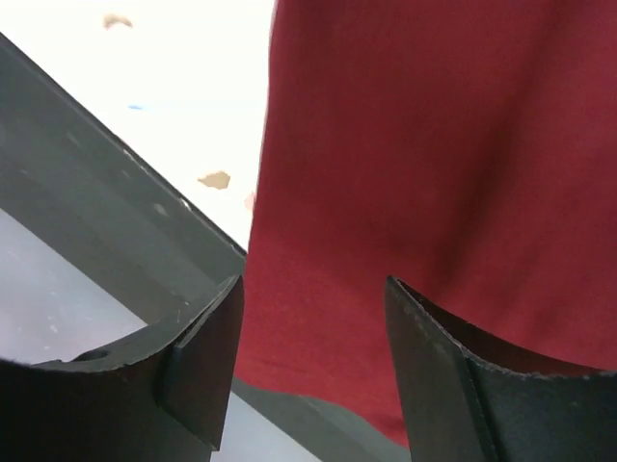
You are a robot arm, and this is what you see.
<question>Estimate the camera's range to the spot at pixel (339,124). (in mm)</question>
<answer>144 mm.</answer>
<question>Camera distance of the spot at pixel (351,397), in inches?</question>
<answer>9.2 in.</answer>
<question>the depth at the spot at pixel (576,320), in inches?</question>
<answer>6.3 in.</answer>
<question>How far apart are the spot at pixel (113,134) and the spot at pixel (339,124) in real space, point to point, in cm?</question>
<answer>11.4 cm.</answer>
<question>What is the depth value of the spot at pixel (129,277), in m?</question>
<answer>0.236 m.</answer>
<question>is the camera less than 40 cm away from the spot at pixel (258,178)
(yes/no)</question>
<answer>Yes.</answer>
